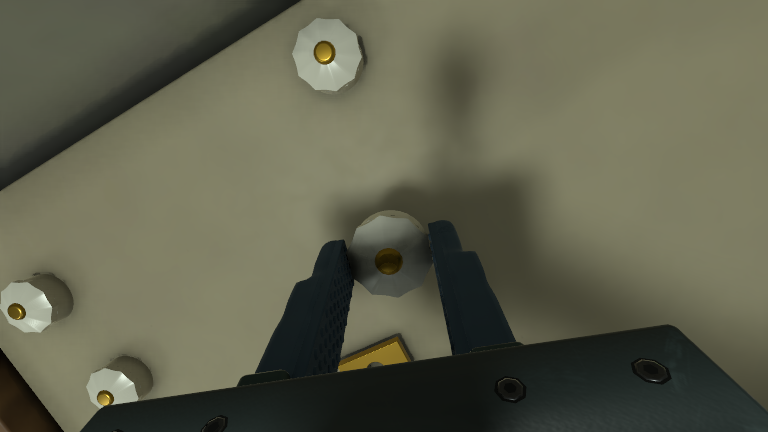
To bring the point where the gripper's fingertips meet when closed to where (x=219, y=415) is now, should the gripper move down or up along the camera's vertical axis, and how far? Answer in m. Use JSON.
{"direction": "down", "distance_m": 0.021}

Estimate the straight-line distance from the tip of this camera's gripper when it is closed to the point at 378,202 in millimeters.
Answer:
61

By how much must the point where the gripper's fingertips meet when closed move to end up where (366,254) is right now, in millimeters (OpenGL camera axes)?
(-10, -1, 11)

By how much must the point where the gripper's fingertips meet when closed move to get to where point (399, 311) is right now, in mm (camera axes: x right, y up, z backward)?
(7, -47, -70)

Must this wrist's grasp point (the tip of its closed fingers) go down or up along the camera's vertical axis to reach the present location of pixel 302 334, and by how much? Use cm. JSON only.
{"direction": "down", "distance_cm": 1.8}

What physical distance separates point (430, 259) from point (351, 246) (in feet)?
0.110

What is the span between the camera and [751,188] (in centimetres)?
19.2

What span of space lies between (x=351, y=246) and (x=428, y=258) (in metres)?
0.033

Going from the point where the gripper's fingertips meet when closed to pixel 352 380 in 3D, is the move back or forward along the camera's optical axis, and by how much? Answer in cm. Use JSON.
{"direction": "back", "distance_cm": 9.0}

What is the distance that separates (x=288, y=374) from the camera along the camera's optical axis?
0.267 ft

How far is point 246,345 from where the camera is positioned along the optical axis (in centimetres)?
23.4

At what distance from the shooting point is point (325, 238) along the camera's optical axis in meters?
0.215

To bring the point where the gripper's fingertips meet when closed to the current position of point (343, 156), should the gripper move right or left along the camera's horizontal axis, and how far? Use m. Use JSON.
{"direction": "left", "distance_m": 0.027}

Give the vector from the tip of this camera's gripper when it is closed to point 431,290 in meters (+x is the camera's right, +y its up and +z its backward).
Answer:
(0.027, -0.032, -0.065)

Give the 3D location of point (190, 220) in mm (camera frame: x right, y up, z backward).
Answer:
(-124, -3, -219)

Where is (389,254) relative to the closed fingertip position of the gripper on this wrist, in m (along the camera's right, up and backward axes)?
(0.000, 0.000, 0.015)

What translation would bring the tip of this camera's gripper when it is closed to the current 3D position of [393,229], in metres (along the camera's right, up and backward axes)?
(0.001, 0.010, 0.013)

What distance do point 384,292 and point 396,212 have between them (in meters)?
0.035

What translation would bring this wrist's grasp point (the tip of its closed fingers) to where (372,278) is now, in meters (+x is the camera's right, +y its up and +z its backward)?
(-0.008, -0.011, 0.009)

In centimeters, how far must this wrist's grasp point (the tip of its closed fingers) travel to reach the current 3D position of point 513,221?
9.3
